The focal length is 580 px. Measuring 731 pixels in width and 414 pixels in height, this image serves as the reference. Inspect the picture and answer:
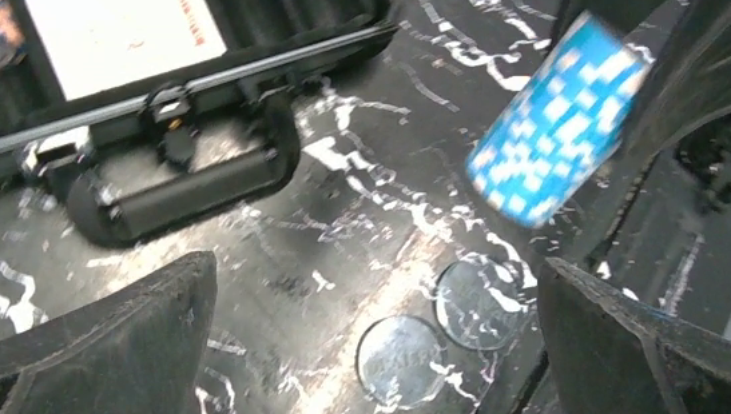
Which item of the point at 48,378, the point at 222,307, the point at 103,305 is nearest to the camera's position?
the point at 48,378

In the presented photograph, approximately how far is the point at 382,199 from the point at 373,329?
86mm

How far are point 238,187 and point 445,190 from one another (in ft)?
0.475

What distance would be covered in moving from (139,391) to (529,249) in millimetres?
349

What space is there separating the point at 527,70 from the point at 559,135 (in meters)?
0.278

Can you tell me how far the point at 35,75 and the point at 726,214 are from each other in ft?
1.695

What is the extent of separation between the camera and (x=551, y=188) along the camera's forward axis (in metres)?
0.201

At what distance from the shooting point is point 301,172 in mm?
378

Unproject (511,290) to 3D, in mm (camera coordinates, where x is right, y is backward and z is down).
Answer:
(102, -400, 58)

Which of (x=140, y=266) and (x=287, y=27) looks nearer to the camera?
(x=140, y=266)

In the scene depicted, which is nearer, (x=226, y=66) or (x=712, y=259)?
(x=226, y=66)

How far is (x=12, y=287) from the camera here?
12.47 inches

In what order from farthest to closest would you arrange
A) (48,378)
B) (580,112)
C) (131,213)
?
(131,213)
(580,112)
(48,378)

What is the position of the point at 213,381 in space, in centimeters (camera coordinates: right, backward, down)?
(-8.7, -33.6, 10.0)

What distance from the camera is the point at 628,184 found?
0.456 metres

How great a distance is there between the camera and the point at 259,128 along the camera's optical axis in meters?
0.375

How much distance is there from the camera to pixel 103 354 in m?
0.090

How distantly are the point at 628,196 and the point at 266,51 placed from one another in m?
0.304

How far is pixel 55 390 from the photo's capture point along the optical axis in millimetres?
77

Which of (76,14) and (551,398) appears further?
(551,398)

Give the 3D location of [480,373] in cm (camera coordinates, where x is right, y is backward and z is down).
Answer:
(7.7, -38.4, 11.0)

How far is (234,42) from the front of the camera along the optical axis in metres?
0.356

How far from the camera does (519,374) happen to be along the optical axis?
0.398 metres
